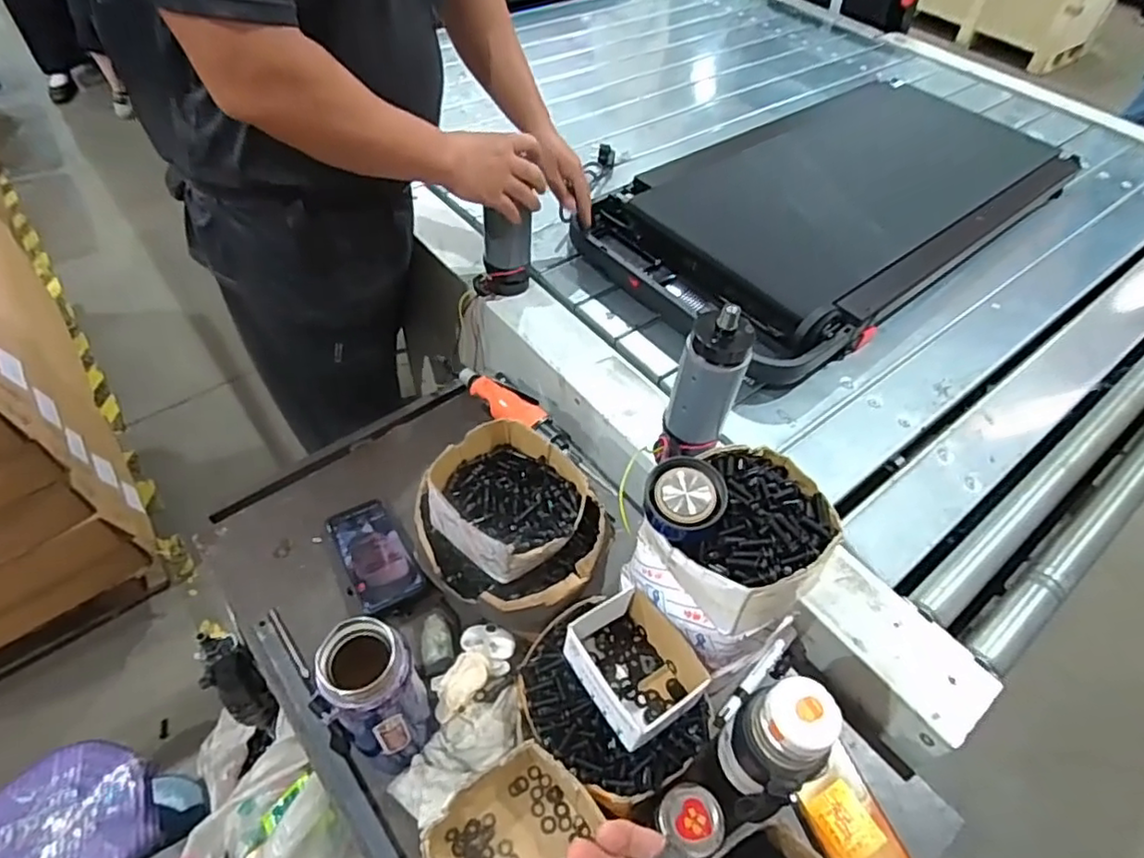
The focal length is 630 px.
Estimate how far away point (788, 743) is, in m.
0.51
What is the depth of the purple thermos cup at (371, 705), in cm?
57.6
